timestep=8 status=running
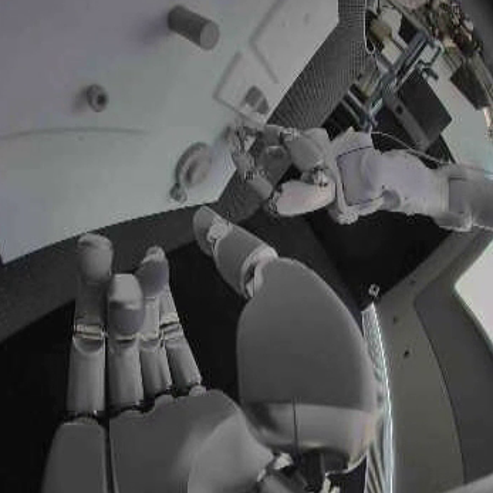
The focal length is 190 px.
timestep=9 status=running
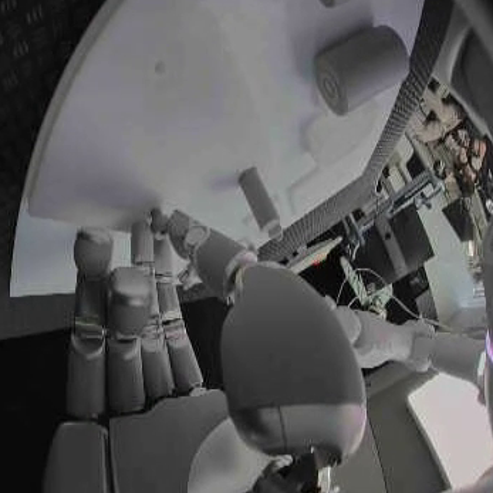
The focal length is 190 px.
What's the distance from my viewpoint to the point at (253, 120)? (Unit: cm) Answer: approx. 11.1 centimeters
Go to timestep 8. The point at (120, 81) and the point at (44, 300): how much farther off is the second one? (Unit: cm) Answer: approx. 5.6 centimeters
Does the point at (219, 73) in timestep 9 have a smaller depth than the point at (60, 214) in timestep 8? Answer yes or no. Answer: yes
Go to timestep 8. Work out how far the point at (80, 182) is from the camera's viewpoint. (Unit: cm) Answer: approx. 12.7 centimeters
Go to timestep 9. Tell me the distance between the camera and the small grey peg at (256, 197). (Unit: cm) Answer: approx. 13.7 centimeters
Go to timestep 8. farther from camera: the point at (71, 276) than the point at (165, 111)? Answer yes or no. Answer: yes
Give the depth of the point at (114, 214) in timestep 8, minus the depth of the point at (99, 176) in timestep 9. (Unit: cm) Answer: 11.8 centimeters
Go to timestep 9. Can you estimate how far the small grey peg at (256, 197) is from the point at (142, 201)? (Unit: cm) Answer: approx. 7.7 centimeters
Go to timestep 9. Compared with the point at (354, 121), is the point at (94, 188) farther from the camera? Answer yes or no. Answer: no
